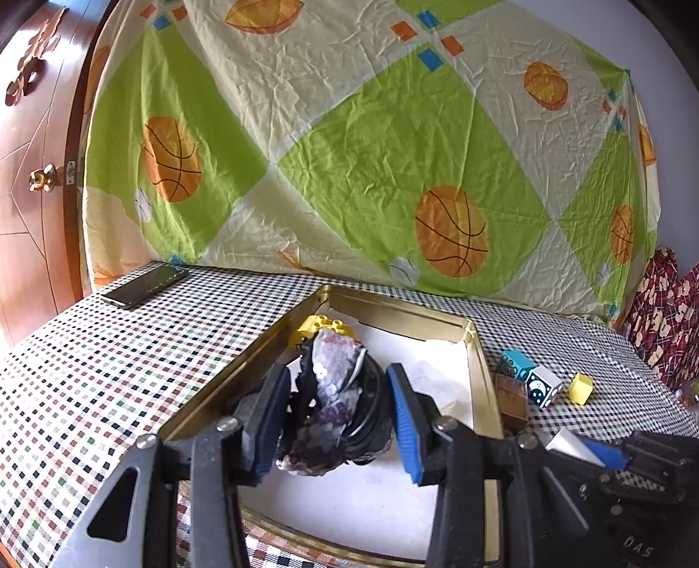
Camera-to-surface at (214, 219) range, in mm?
440mm or so.

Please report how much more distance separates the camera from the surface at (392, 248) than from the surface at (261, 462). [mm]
Estimated 415mm.

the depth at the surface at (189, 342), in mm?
I'd estimate 269mm.

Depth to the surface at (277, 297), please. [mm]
Its depth is about 418mm.

